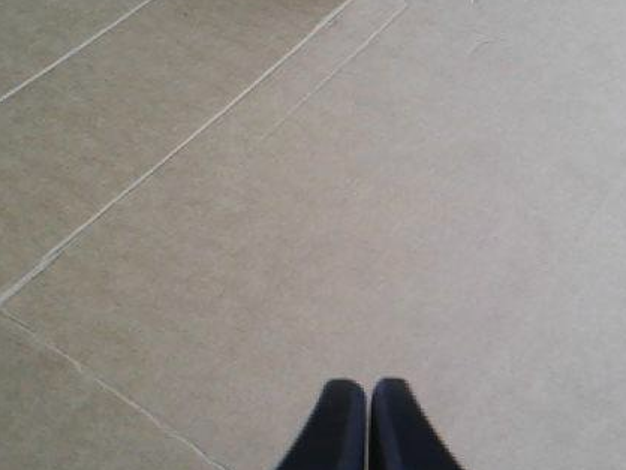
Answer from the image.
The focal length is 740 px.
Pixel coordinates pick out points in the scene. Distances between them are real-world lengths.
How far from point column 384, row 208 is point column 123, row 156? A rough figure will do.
Somewhere around 13 cm.

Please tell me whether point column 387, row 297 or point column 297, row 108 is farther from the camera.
Point column 297, row 108, by depth.

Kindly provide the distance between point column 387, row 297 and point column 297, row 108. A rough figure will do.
The distance is about 13 cm.

